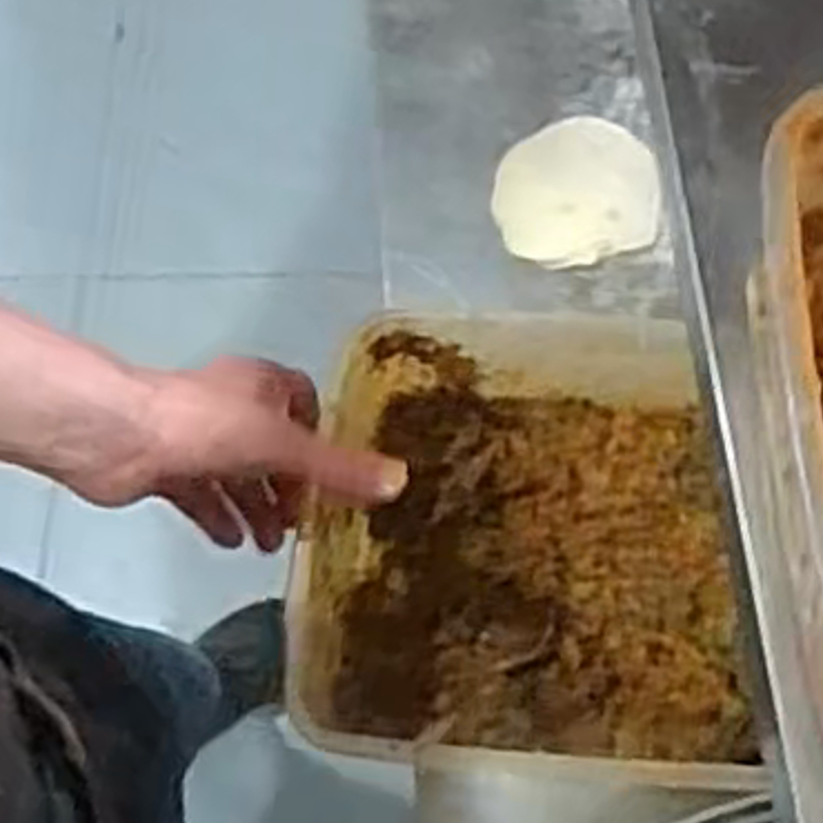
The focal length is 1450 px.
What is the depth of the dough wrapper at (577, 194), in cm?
86.6
